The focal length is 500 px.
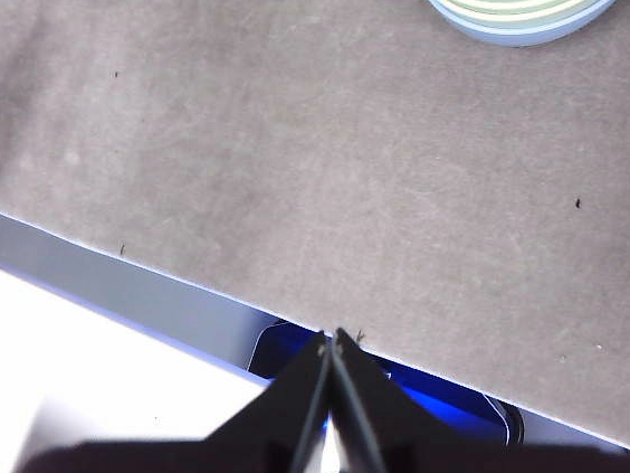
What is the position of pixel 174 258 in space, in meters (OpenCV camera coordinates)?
(-0.112, 0.018, 0.408)

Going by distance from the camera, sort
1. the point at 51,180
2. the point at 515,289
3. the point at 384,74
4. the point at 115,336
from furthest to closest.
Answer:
the point at 51,180 → the point at 115,336 → the point at 384,74 → the point at 515,289

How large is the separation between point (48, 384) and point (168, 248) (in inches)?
6.31

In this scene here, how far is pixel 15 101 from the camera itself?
0.500 m

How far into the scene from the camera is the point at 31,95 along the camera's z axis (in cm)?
49.2

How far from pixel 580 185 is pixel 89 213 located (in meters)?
0.384

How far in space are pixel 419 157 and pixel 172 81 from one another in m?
0.224

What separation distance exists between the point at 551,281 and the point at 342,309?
0.136 m

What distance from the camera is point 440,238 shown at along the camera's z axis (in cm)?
33.2

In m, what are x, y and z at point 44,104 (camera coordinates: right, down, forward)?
(-0.253, -0.123, 0.484)

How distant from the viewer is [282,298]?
14.55 inches

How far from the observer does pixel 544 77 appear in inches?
12.65

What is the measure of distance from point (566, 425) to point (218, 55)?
0.372 meters

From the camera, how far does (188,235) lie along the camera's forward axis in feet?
1.334

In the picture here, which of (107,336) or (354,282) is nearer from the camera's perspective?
(354,282)

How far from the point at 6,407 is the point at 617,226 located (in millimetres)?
502

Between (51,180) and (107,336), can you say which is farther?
(51,180)

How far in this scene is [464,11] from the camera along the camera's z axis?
300 mm

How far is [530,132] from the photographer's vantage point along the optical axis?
0.320 m

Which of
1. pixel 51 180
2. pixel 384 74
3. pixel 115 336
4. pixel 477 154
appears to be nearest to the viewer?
pixel 477 154

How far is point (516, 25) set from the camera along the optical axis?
0.953 feet

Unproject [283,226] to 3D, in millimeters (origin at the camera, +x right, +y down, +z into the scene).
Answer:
(-24, -8, 377)

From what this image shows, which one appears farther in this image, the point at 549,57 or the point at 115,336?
the point at 115,336
